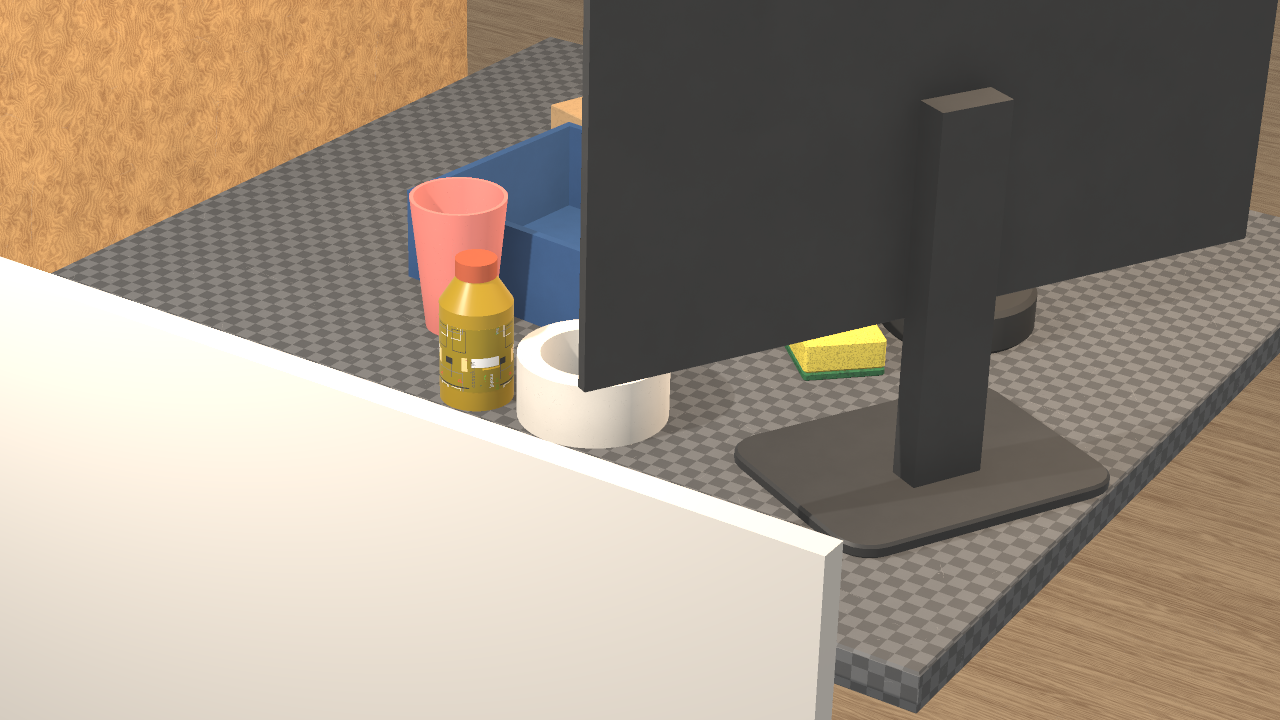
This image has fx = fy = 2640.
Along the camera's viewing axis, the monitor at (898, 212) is 5.6 feet out.
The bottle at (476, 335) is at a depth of 6.1 feet.
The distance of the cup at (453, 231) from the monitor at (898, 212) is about 1.3 feet.
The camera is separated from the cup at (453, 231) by 6.4 feet.
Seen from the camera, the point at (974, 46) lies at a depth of 5.5 feet.
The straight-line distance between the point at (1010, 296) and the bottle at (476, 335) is 1.4 feet.
